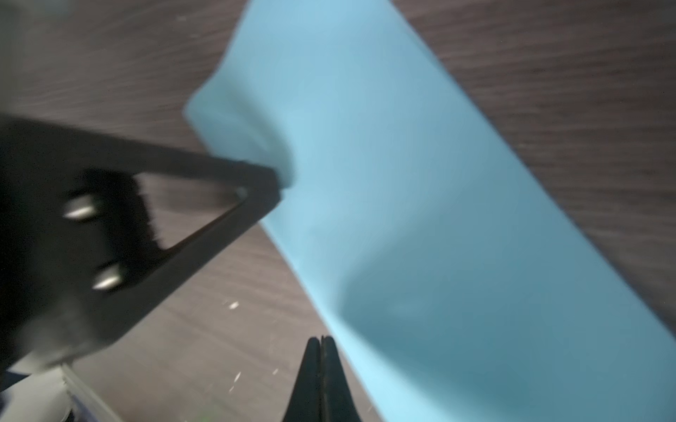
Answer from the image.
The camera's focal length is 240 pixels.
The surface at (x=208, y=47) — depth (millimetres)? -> Around 115 mm
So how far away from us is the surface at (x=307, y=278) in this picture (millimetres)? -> Around 119 mm
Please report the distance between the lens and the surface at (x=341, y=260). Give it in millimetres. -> Around 107 mm
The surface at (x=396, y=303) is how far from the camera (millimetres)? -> Around 100 mm
